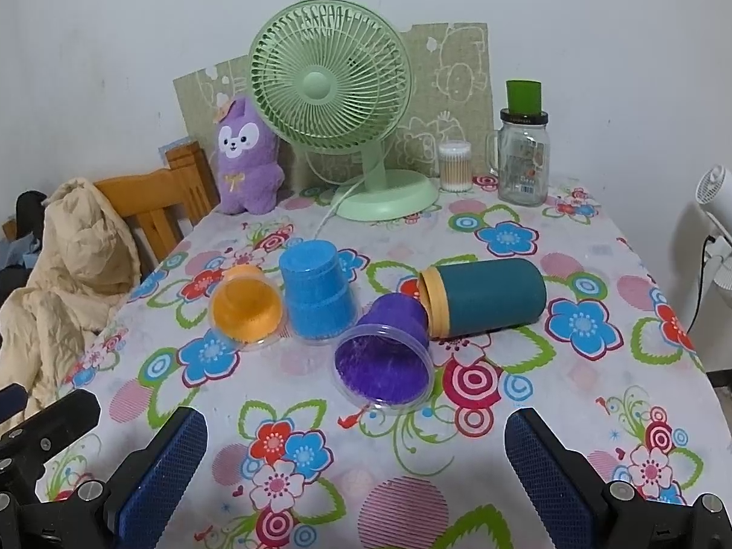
Question: From the camera's point of view, is the orange cup located at (245, 304) or the purple cup located at (385, 356) farther away?
[A] the purple cup
[B] the orange cup
Answer: B

Question: How long is the blue cup located at (316, 292) at its longest point?
[A] 0.171 m
[B] 0.049 m
[C] 0.092 m
[D] 0.027 m
Answer: C

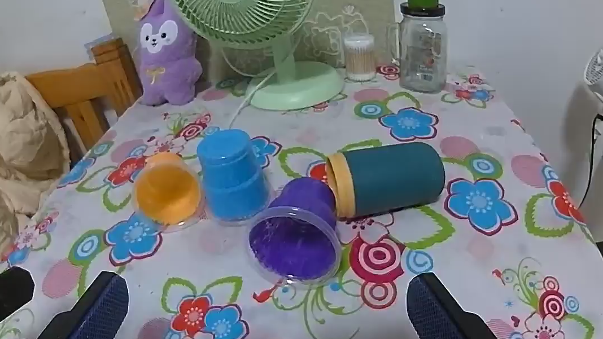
Question: From the camera's point of view, is the blue cup located at (233, 175) or the purple plush toy farther away?
[A] the purple plush toy
[B] the blue cup
Answer: A

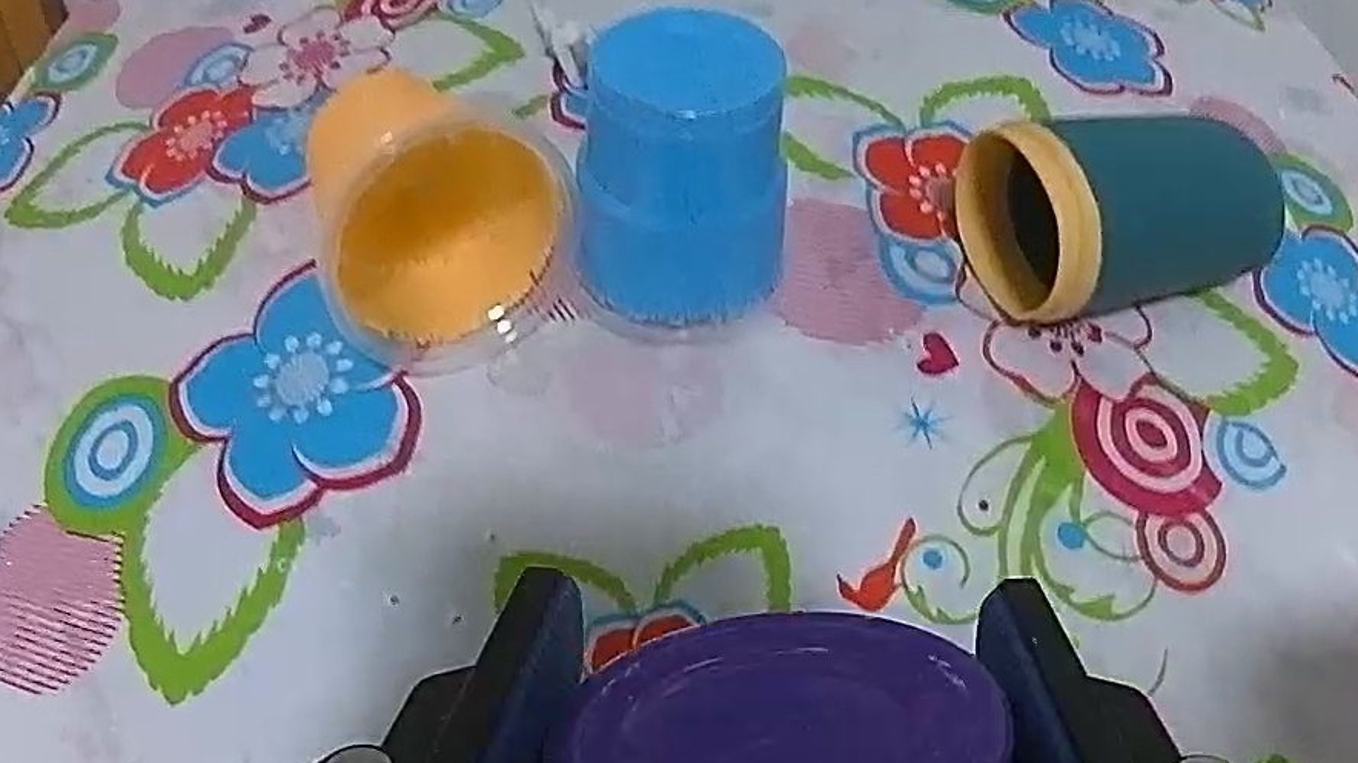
Question: From the camera's point of view, is the orange cup located at (432, 226) or the blue cup located at (681, 172) farther away?
[A] the orange cup
[B] the blue cup
Answer: A

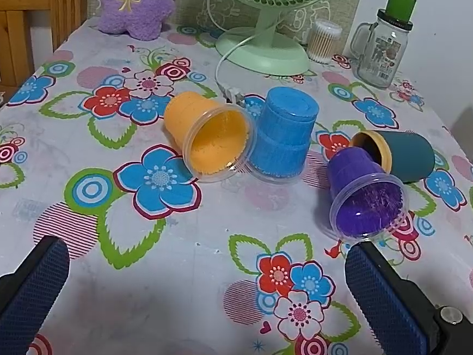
Question: From the camera's point of view, is the cotton-swab jar or the flowered cloth farther away?
[A] the flowered cloth
[B] the cotton-swab jar
Answer: B

